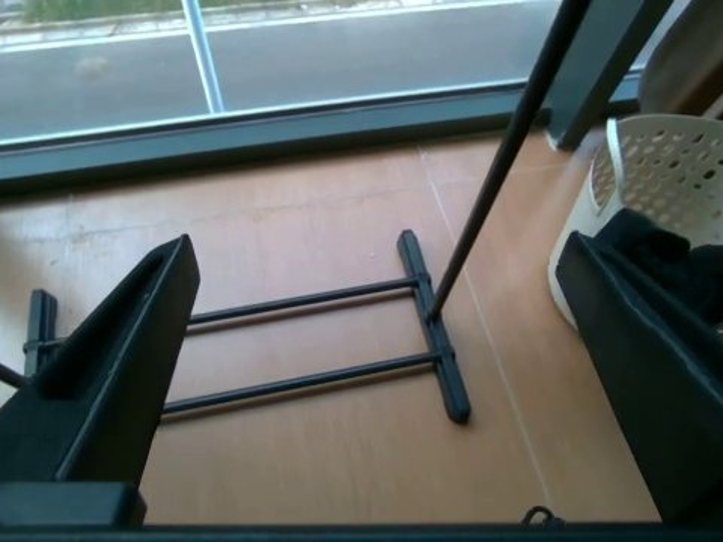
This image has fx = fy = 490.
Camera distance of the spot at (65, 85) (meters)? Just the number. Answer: 1.05
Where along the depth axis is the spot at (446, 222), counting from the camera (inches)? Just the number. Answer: 44
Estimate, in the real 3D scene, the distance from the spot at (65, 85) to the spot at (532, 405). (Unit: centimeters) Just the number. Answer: 117
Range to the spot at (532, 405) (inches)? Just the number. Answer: 37
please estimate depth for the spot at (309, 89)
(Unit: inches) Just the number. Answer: 48
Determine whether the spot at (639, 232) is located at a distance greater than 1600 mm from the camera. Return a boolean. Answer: False
